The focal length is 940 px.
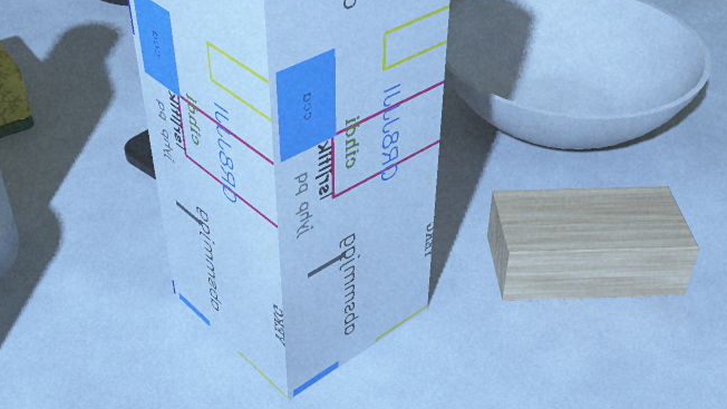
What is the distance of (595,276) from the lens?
15.22 inches

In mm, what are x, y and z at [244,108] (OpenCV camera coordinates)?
(-35, -29, 282)

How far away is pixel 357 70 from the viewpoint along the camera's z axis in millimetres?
288

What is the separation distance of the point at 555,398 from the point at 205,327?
141 millimetres

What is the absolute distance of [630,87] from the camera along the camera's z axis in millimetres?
513

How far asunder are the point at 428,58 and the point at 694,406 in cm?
16.6

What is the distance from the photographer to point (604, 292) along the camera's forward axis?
1.288ft

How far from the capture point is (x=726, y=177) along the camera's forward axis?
1.519 ft

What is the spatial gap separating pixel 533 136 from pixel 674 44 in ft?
0.369

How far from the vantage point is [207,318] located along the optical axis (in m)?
0.377

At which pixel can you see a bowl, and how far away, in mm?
[572, 62], 534 mm

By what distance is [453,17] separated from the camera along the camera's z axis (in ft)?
1.668

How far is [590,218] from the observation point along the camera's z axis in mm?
393

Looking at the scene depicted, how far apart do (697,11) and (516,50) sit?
151 millimetres

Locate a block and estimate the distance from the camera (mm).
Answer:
(590, 243), 381 mm

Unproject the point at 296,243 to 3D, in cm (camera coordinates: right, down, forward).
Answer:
(-2.2, 1.3, 30.8)
